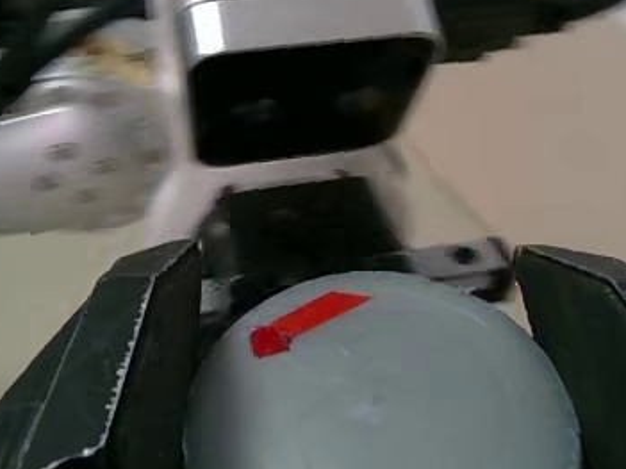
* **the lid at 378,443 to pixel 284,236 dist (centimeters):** 7.0
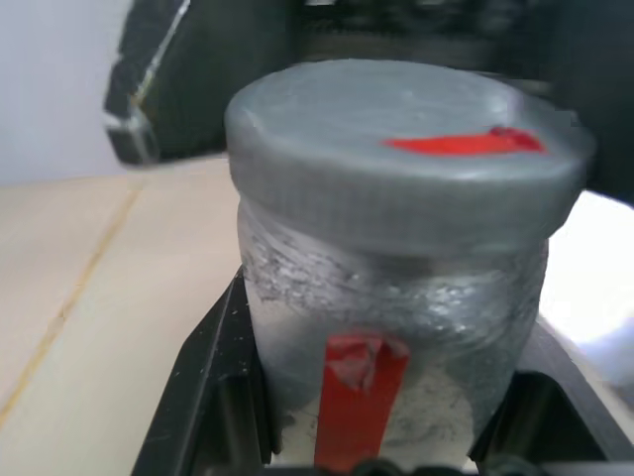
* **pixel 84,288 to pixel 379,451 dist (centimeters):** 38.7
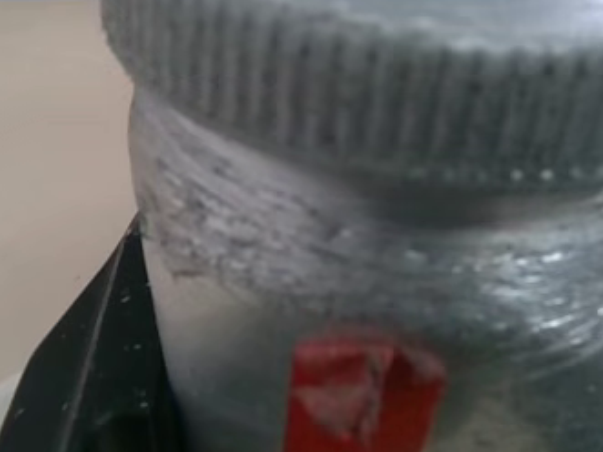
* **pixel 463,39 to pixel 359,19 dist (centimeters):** 0.7
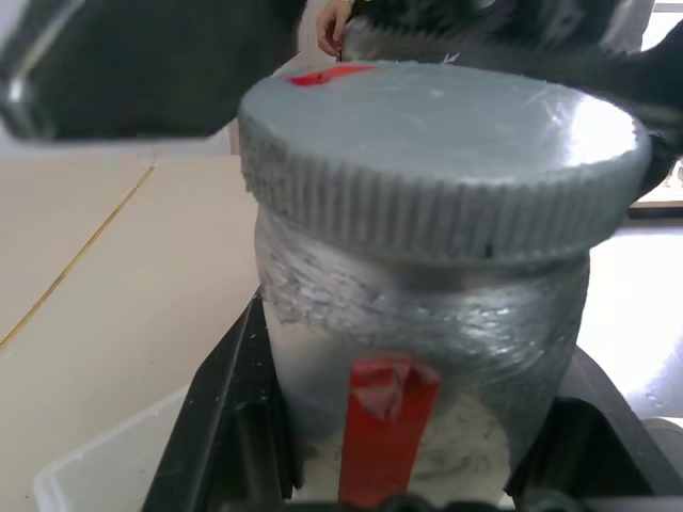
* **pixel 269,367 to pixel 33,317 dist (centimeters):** 32.5
